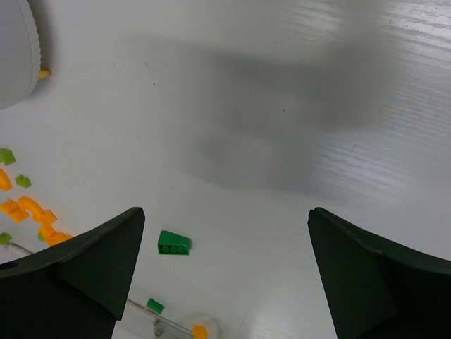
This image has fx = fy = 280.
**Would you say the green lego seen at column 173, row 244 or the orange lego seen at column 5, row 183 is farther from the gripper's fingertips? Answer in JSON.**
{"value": "orange lego"}

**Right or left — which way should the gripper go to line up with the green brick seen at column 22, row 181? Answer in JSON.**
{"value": "left"}

